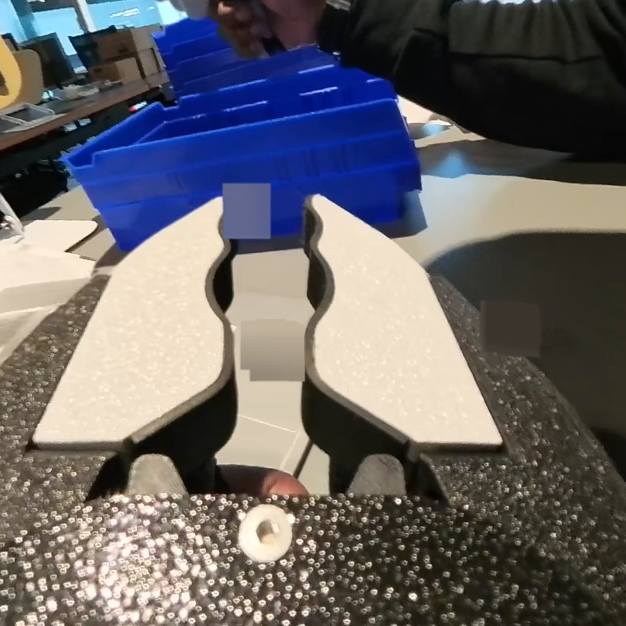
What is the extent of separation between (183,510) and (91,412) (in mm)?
23

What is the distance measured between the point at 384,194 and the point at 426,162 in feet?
0.439

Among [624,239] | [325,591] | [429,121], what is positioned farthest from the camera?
[429,121]

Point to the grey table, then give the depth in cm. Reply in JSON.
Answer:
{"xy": [595, 308], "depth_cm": 24.9}

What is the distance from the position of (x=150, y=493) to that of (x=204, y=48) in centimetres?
72.8

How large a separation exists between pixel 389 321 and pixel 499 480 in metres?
0.031

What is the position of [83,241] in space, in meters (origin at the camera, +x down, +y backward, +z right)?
(-0.079, -0.445, -0.251)

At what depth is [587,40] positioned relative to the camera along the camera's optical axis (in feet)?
1.106

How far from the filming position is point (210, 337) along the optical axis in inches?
3.13

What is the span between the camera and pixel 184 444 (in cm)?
7.2

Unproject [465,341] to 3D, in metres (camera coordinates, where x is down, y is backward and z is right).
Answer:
(0.004, -0.083, 0.027)

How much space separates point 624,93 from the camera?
34.1 centimetres

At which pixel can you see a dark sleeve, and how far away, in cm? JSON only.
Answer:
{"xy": [539, 68], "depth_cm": 34.8}

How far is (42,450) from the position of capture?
0.204ft

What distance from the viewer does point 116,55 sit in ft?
7.547

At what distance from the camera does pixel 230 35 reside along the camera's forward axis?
1.270ft

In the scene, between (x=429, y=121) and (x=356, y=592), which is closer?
(x=356, y=592)

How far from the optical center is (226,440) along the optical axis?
81 mm
